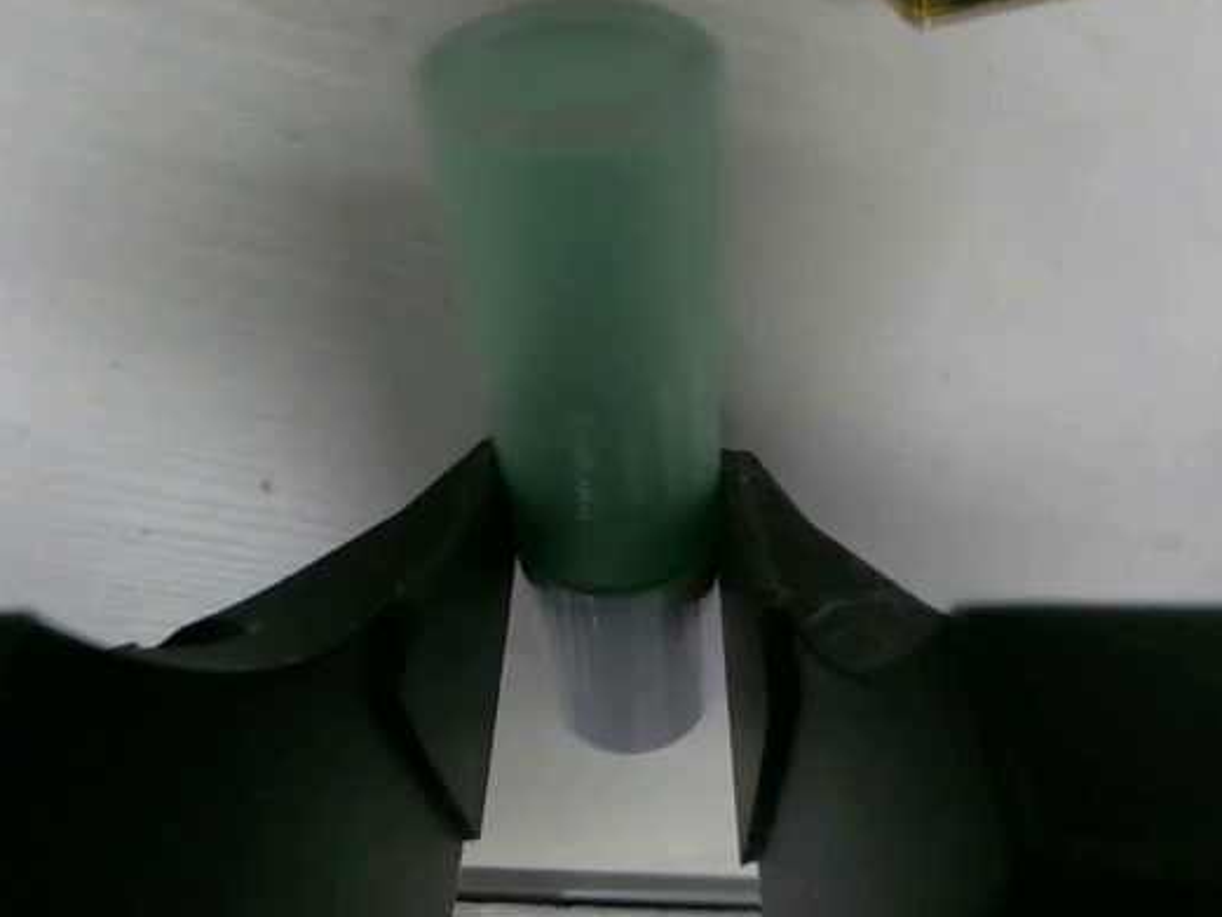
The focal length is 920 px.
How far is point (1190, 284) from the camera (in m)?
0.142
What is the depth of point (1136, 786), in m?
0.030
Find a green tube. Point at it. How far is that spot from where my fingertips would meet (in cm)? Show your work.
Where the fingertips would meet: pixel (617, 466), depth ~ 14.9 cm
Green tube: pixel (571, 109), depth ~ 9.4 cm
Ahead = object depth - fingertip depth = 9.4 - 14.9 = -5.5 cm
Right of the fingertips ~ -0.3 cm
Down from the fingertips ~ -4.3 cm
Distance = sqrt(ahead**2 + right**2 + down**2) = sqrt((-5.5)**2 + (-0.3)**2 + (-4.3)**2) = 7.0 cm
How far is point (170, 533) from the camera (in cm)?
15.0
